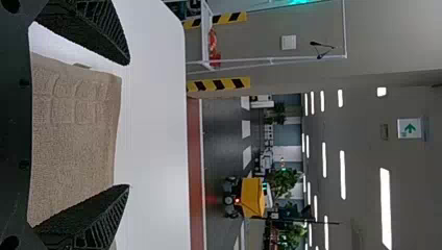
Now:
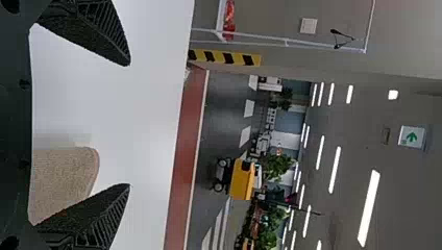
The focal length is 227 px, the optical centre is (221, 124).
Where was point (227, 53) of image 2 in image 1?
[217, 80]
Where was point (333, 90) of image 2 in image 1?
[323, 97]
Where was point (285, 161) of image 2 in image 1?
[291, 175]
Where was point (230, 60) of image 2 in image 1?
[221, 86]
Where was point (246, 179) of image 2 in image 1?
[257, 200]
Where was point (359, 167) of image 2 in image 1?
[366, 167]
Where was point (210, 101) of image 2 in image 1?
[207, 128]
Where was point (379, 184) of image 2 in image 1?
[391, 182]
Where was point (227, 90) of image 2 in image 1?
[222, 114]
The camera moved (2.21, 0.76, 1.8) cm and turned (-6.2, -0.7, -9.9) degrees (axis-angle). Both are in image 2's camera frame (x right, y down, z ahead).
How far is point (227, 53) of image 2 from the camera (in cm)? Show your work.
Match in image 1: (217, 80)
Lens distortion: small
With the camera's turn undone = (217, 80) rotated by (6.2, 0.7, 9.9) degrees = (230, 54)
Disparity in x = 230 - 227 = 3 px, too small to triangulate
Estimated depth: about 210.2 cm
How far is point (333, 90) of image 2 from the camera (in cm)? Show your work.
Match in image 1: (323, 97)
Lens distortion: small
With the camera's turn undone = (323, 97) rotated by (6.2, 0.7, 9.9) degrees = (333, 90)
Disparity in x = 333 - 333 = 0 px, too small to triangulate
Estimated depth: about 797.2 cm
